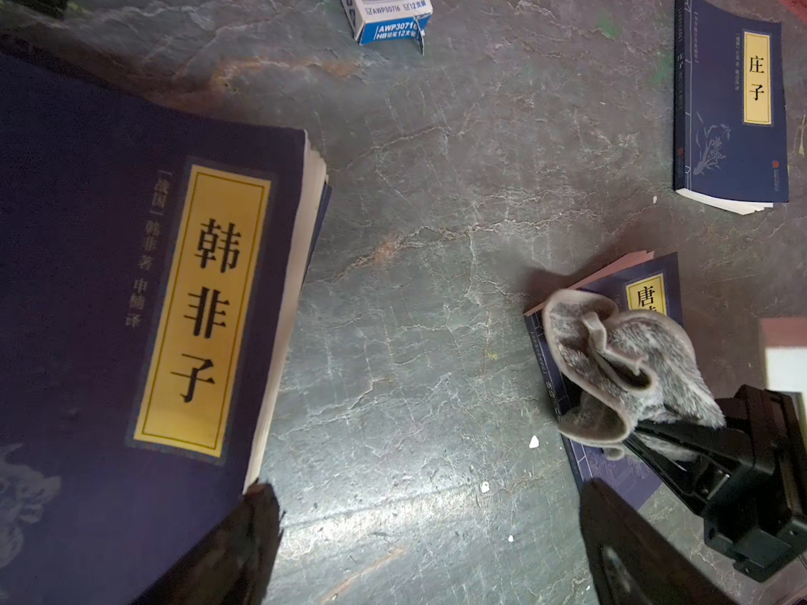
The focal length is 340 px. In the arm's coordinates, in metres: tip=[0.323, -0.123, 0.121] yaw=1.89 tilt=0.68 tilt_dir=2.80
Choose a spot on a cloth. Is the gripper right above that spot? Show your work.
Cloth: at (623, 365)
Spot straight below the gripper: (343, 409)
Offset right in the picture ≈ 0.160 m
Offset up in the picture ≈ 0.020 m
Picture right, in the arm's axes = (cos(yaw), sin(yaw)) = (cos(1.89), sin(1.89)) = (-0.314, 0.949)
Picture up, in the arm's axes = (-sin(yaw), cos(yaw)) = (-0.949, -0.314)
Move = offset right * picture right + offset up * picture up = 0.160 * (-0.314, 0.949) + 0.020 * (-0.949, -0.314) = (-0.069, 0.146) m
New position = tip + move = (0.323, -0.123) + (-0.069, 0.146) = (0.254, 0.023) m
Length of the move = sqrt((-0.069)^2 + 0.146^2) = 0.161 m
Lined up (within 0.02 m)? 0.161 >= 0.02, so no
